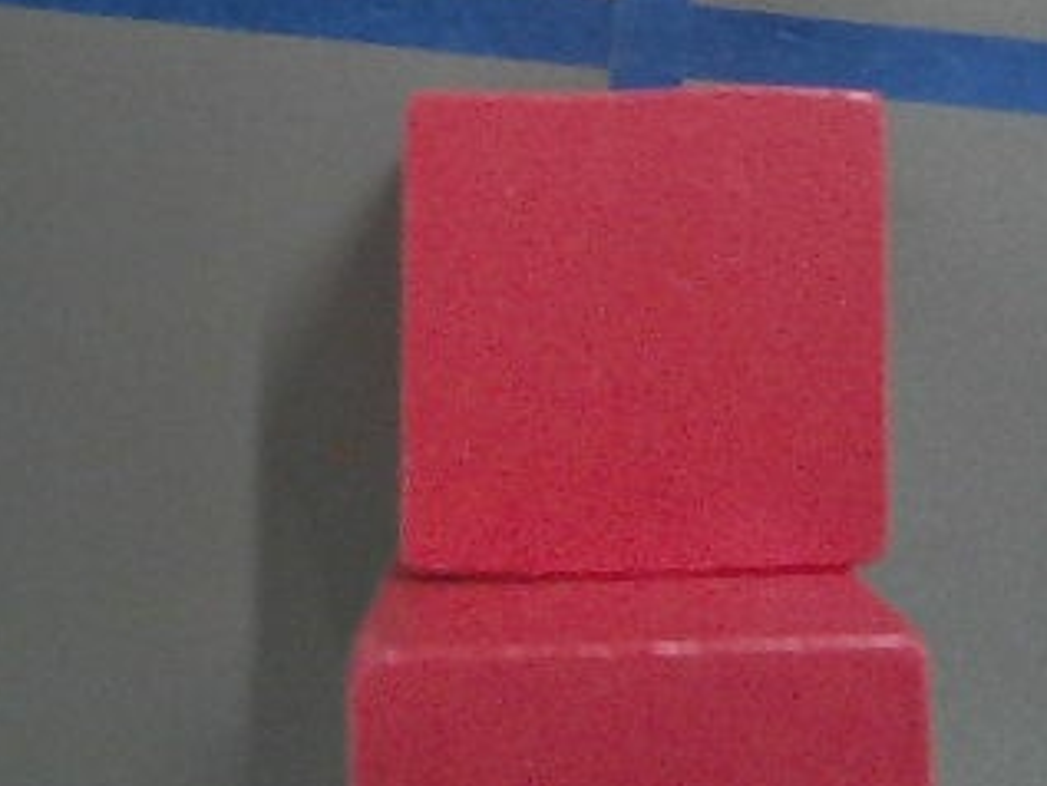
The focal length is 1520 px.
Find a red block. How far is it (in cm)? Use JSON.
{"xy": [645, 272], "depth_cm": 15.6}
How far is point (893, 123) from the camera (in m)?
0.206
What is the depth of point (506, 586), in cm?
15.1
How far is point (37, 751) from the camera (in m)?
0.205
